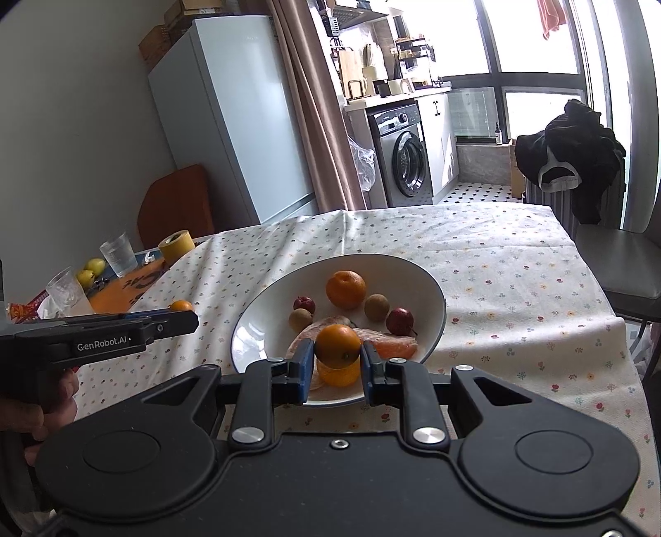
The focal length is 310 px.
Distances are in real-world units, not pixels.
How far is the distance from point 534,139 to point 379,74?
55.43 inches

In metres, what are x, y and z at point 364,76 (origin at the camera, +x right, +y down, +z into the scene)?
(0.162, -1.262, 1.696)

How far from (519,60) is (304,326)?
109.11 inches

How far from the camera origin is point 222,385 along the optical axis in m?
0.086

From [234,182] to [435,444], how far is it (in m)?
1.179

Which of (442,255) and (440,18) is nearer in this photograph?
(442,255)

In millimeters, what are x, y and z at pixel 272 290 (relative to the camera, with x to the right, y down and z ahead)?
(-77, 20, 352)

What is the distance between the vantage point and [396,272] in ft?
1.084

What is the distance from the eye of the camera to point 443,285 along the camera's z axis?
33.9 centimetres

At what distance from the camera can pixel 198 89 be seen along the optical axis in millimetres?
916

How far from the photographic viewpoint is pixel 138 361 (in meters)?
0.347

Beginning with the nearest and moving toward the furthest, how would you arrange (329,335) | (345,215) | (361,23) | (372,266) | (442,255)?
(329,335), (372,266), (442,255), (345,215), (361,23)

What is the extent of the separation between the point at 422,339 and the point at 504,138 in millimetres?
2753

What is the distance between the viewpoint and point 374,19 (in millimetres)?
1838

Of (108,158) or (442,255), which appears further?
(108,158)

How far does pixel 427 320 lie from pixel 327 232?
1.040 ft

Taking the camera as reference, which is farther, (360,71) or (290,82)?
(360,71)

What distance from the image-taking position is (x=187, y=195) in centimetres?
114.5

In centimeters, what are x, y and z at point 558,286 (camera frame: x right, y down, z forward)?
(24.4, 1.6, 28.0)

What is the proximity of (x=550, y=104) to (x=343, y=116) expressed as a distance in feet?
6.329

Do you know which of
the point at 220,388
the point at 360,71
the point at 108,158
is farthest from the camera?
the point at 360,71

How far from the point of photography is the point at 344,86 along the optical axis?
1.504 meters

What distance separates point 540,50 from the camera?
1.575m
